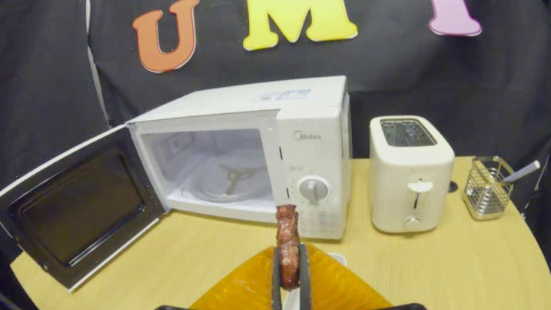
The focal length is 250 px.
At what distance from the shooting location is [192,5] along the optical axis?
68.9cm

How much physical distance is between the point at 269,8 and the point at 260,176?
58.0cm

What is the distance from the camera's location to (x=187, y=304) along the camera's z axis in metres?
0.310

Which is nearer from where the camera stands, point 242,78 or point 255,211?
point 255,211

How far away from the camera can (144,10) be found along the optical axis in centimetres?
74.2

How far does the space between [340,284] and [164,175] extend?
0.547 meters

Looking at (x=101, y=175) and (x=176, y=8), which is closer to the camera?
(x=101, y=175)

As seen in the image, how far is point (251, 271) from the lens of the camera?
102 millimetres

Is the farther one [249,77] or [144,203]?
[249,77]

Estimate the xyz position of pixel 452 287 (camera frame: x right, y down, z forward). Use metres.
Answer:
(0.261, 0.226, 0.249)

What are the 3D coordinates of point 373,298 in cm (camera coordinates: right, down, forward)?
(3.7, 6.1, 7.4)

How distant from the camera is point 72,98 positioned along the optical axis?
763 millimetres

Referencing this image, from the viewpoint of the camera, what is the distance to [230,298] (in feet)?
0.257

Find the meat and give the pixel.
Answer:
(287, 236)

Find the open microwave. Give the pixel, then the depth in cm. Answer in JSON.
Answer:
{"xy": [277, 130], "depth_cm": 33.2}

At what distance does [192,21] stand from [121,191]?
0.670 meters

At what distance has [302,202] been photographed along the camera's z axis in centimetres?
37.6

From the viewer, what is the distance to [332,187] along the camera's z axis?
0.350 metres

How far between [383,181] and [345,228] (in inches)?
5.23
